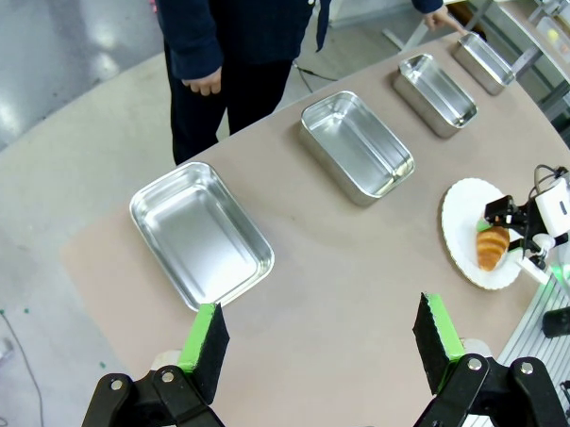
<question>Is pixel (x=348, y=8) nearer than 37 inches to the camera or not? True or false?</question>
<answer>false</answer>
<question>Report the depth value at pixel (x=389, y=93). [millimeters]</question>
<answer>approximately 661 millimeters</answer>
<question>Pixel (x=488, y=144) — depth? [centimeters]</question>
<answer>approximately 68.0 centimeters</answer>
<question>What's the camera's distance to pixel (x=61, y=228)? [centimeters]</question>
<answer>approximately 125.7 centimeters</answer>
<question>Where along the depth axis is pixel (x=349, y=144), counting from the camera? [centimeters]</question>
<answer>approximately 57.7 centimeters</answer>
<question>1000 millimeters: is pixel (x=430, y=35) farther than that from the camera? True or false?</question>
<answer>true</answer>
